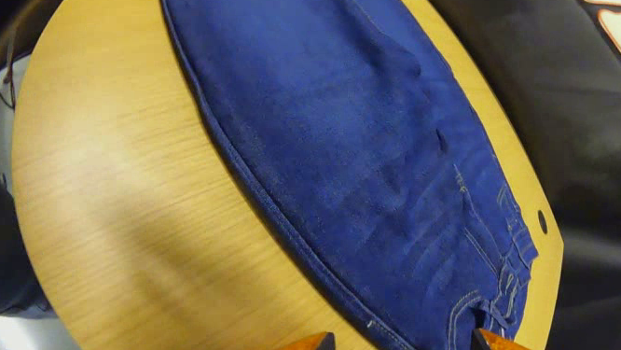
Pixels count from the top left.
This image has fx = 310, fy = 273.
<question>Given the spot at pixel (477,12) and the spot at pixel (522,306), return the one farther from the camera.</question>
<answer>the spot at pixel (477,12)</answer>
<question>How far away does the spot at pixel (426,150) sit from the point where this was shot? (Unit: cm) A rough figure will do. Don't use digits.</question>
<answer>twenty-five centimetres</answer>
<question>Which object has the greater depth, the spot at pixel (381,78) or the spot at pixel (469,21)?</question>
<answer>the spot at pixel (469,21)</answer>
